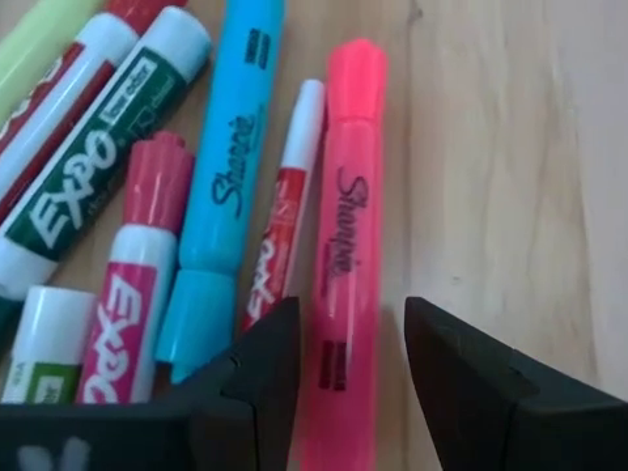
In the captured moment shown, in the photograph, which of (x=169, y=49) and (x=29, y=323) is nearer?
(x=29, y=323)

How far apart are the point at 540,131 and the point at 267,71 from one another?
8.9 cm

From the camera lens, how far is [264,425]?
63mm

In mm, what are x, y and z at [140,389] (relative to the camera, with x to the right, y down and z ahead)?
(-42, 38, 103)

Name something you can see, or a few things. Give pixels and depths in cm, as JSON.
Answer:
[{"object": "pink highlighter", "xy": [347, 262], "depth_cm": 10.9}]

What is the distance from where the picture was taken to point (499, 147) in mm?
135

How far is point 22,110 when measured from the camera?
11.6 centimetres

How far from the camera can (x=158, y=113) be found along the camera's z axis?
0.12 meters

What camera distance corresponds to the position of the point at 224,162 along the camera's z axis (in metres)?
0.11

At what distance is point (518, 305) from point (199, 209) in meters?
0.09

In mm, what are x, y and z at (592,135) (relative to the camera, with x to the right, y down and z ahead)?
(90, -32, 137)

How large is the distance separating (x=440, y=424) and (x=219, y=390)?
0.05 m

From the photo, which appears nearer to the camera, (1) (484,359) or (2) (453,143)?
(1) (484,359)

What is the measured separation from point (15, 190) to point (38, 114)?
0.86 inches

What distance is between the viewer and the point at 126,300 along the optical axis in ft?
0.34

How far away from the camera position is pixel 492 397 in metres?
0.06

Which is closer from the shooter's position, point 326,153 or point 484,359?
point 484,359

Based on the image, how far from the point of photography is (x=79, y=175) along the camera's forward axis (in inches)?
4.44
